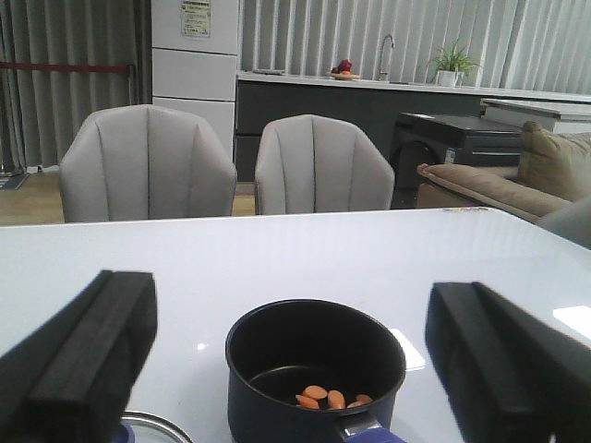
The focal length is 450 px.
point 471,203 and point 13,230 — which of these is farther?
point 471,203

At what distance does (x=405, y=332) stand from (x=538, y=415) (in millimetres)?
578

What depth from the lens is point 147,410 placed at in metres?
0.449

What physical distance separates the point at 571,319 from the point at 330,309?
1.412ft

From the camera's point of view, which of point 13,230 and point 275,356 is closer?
point 275,356

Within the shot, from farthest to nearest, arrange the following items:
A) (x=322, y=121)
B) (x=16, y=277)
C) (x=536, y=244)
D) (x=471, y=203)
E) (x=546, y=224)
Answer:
(x=471, y=203) → (x=322, y=121) → (x=546, y=224) → (x=536, y=244) → (x=16, y=277)

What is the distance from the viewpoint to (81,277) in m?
0.693

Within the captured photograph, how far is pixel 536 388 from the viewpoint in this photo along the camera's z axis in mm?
75

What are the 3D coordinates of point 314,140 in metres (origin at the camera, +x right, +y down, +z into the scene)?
(0.062, -0.204, 1.534)

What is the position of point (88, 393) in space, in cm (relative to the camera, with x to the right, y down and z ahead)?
(-3.2, 3.0, 7.0)

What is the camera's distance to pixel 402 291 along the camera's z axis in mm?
731

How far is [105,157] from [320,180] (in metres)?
0.673

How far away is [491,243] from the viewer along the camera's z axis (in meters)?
0.963

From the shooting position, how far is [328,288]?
2.369 ft

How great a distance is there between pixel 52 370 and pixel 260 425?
343mm

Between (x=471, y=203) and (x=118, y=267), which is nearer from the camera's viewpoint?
(x=118, y=267)

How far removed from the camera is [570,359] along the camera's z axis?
0.073m

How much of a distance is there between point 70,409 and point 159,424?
41.0 centimetres

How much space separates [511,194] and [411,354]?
1271mm

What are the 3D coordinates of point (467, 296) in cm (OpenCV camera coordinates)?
(3.7, 2.1, 9.7)

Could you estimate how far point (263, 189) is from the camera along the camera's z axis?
53.64 inches

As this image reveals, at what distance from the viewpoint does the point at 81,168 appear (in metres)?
1.238

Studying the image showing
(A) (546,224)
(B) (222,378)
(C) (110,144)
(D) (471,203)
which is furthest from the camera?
(D) (471,203)
